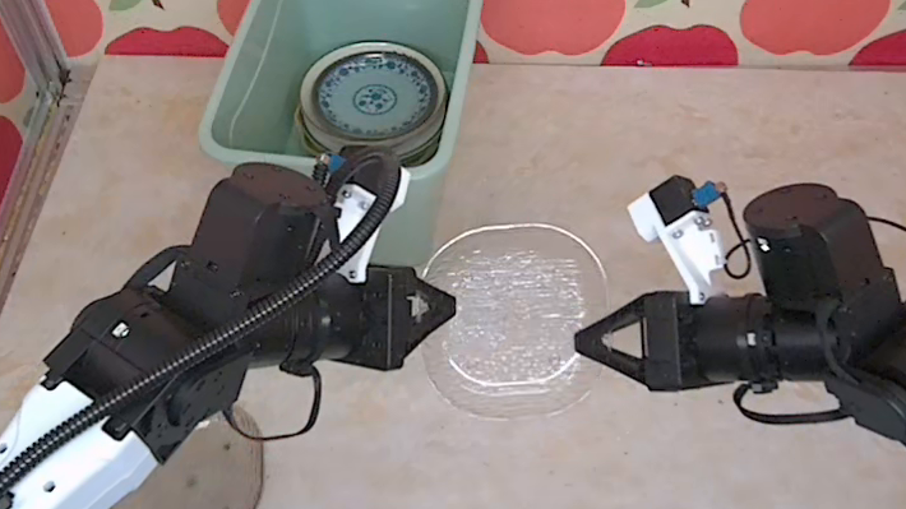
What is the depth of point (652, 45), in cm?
125.3
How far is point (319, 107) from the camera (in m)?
1.114
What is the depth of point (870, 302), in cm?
55.6
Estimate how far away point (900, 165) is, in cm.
113.9
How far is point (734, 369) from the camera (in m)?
0.613
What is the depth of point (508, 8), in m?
1.190
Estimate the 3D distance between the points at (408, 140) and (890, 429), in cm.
66.4
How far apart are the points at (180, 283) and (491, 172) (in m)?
0.636
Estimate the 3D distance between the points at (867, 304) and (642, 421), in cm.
42.7
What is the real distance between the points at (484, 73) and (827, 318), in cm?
76.2
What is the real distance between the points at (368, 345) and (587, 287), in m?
0.179
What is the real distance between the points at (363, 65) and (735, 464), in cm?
62.7
